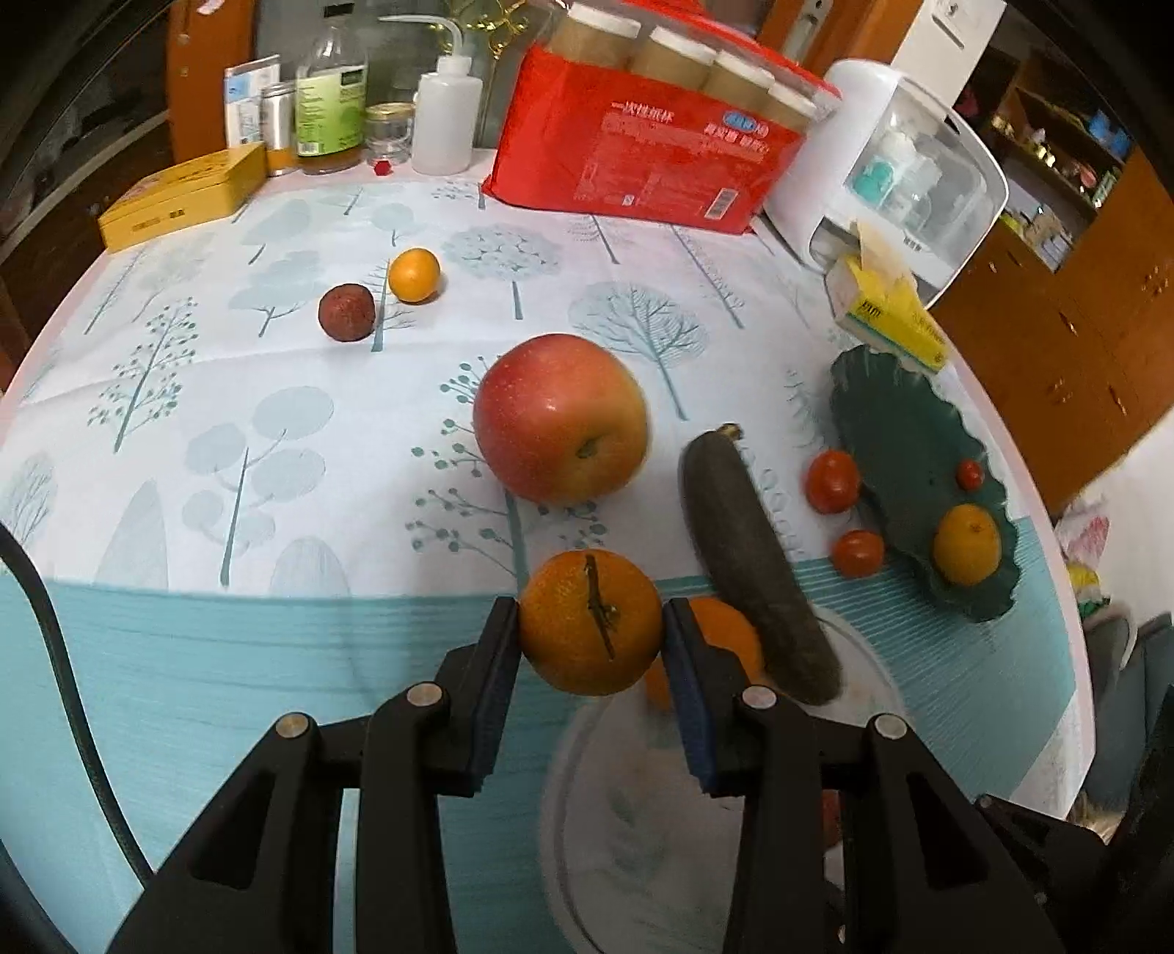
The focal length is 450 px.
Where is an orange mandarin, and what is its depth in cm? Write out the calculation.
Pixel: (591, 623)
Edge pixels: (520, 625), (661, 621)
Size in pixels = √((661 - 520)² + (625 - 621)²) = 141 px
Real size ≈ 3.4 cm
Distance from the camera = focal length × real size / size in pixels = 450 × 3.4 / 141 = 10.9 cm
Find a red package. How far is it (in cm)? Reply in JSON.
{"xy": [646, 158], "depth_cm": 30.0}
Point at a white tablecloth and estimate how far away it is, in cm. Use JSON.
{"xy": [219, 410], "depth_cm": 17.4}
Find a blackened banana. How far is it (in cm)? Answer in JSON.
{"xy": [756, 565], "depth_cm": 17.4}
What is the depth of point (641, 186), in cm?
33.0
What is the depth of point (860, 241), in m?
0.361
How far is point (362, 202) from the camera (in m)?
0.295
